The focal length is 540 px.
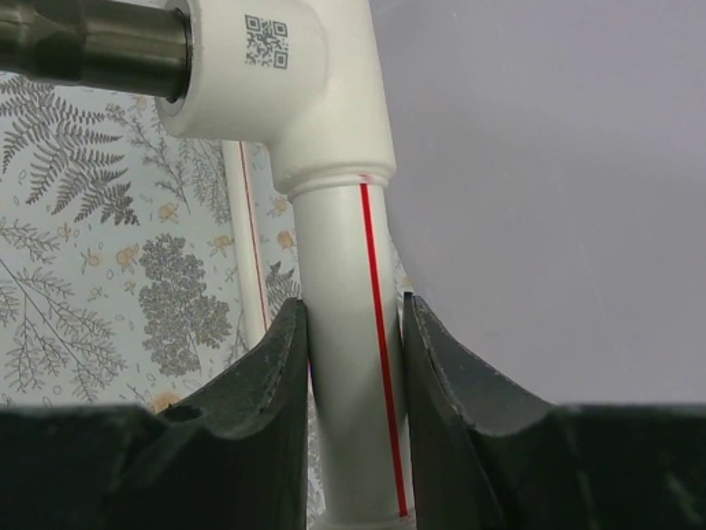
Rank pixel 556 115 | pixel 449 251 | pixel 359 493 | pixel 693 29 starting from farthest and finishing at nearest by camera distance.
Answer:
pixel 449 251, pixel 556 115, pixel 693 29, pixel 359 493

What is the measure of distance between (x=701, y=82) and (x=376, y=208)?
0.43 metres

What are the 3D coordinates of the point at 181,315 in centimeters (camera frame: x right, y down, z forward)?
(-15.9, 4.7, 50.4)

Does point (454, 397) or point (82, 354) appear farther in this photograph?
point (82, 354)

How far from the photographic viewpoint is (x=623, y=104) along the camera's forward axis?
1.560ft

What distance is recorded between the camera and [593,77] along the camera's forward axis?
482mm

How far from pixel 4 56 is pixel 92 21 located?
0.02 meters

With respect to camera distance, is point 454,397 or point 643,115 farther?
point 643,115

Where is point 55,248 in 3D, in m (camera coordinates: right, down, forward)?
(-0.243, -0.014, 0.442)

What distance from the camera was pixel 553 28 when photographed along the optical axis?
486mm

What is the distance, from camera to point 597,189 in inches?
20.60

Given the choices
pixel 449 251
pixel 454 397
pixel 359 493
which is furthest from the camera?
pixel 449 251

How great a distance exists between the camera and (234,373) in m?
0.09

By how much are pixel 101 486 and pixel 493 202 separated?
60.3cm

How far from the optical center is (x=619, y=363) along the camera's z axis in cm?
58.7

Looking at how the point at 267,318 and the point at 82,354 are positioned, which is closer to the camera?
the point at 82,354

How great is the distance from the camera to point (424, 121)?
61.6cm

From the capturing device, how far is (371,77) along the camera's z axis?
13.9 centimetres

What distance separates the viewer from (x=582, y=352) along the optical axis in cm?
61.1

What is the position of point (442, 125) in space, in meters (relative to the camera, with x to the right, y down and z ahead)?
(0.102, -0.159, 0.604)

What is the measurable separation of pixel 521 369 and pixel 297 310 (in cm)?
60.4

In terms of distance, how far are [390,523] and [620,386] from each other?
1.835 feet

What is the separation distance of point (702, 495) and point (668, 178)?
0.53m
